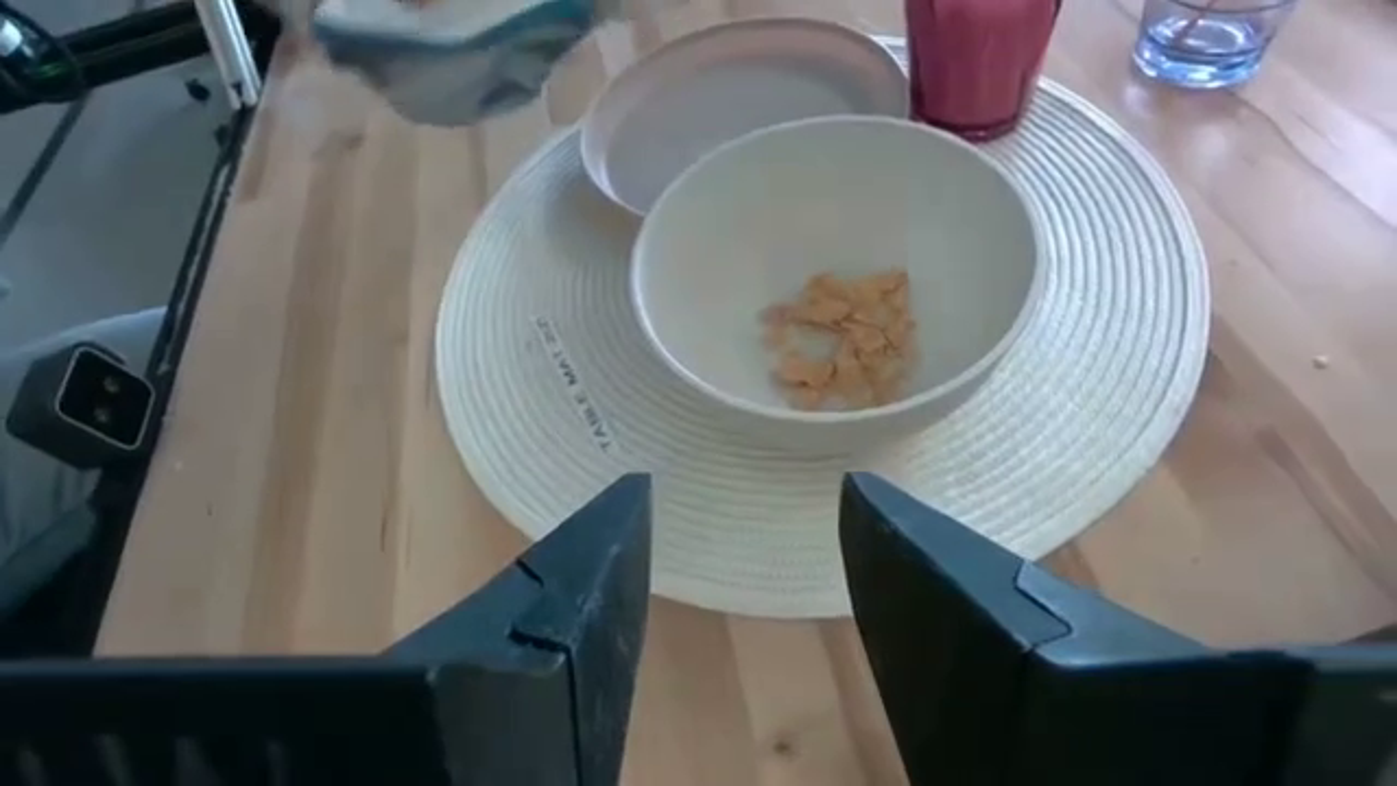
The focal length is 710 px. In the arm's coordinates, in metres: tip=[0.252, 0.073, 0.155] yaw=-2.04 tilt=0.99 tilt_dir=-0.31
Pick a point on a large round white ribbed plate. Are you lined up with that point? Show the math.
Large round white ribbed plate: pixel (1092, 328)
Going straight down, the gripper lands at: (843, 724)
Offset right in the image: about 0.123 m
Offset up in the image: about 0.151 m
Image right, in the arm's axes = (cos(yaw), sin(yaw)) = (cos(-2.04), sin(-2.04)) = (-0.452, -0.892)
Image up, in the arm's axes = (-sin(yaw), cos(yaw)) = (0.892, -0.452)
Move = offset right * image right + offset up * image up = 0.123 * (-0.452, -0.892) + 0.151 * (0.892, -0.452) = (0.079, -0.178) m
New position = tip + move = (0.252, 0.073) + (0.079, -0.178) = (0.331, -0.105) m
Length of the move = sqrt(0.079^2 + (-0.178)^2) = 0.195 m
Lined up (within 0.02 m)? 0.195 >= 0.02, so no
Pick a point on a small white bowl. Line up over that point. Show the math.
Small white bowl: pixel (830, 260)
Going straight down, the gripper lands at: (843, 724)
Offset right in the image: about 0.017 m
Offset up in the image: about 0.199 m
Image right, in the arm's axes = (cos(yaw), sin(yaw)) = (cos(-2.04), sin(-2.04)) = (-0.452, -0.892)
Image up, in the arm's axes = (-sin(yaw), cos(yaw)) = (0.892, -0.452)
Move = offset right * image right + offset up * image up = 0.017 * (-0.452, -0.892) + 0.199 * (0.892, -0.452) = (0.170, -0.105) m
New position = tip + move = (0.252, 0.073) + (0.170, -0.105) = (0.422, -0.032) m
Length of the move = sqrt(0.170^2 + (-0.105)^2) = 0.200 m
Lined up before the move (within 0.02 m)? 0.200 >= 0.02, so no
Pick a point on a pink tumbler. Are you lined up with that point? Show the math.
Pink tumbler: pixel (976, 53)
Going straight down, the gripper lands at: (843, 724)
Offset right in the image: about 0.098 m
Offset up in the image: about 0.280 m
Image right, in the arm's axes = (cos(yaw), sin(yaw)) = (cos(-2.04), sin(-2.04)) = (-0.452, -0.892)
Image up, in the arm's axes = (-sin(yaw), cos(yaw)) = (0.892, -0.452)
Move = offset right * image right + offset up * image up = 0.098 * (-0.452, -0.892) + 0.280 * (0.892, -0.452) = (0.205, -0.214) m
New position = tip + move = (0.252, 0.073) + (0.205, -0.214) = (0.457, -0.141) m
Length of the move = sqrt(0.205^2 + (-0.214)^2) = 0.296 m
Lined up (within 0.02 m)? 0.296 >= 0.02, so no
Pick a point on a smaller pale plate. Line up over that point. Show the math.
Smaller pale plate: pixel (732, 99)
Going straight down, the gripper lands at: (843, 724)
Offset right in the image: about -0.027 m
Offset up in the image: about 0.352 m
Image right, in the arm's axes = (cos(yaw), sin(yaw)) = (cos(-2.04), sin(-2.04)) = (-0.452, -0.892)
Image up, in the arm's axes = (-sin(yaw), cos(yaw)) = (0.892, -0.452)
Move = offset right * image right + offset up * image up = -0.027 * (-0.452, -0.892) + 0.352 * (0.892, -0.452) = (0.326, -0.135) m
New position = tip + move = (0.252, 0.073) + (0.326, -0.135) = (0.578, -0.062) m
Length of the move = sqrt(0.326^2 + (-0.135)^2) = 0.353 m
Lined up before the move (within 0.02 m)? 0.353 >= 0.02, so no
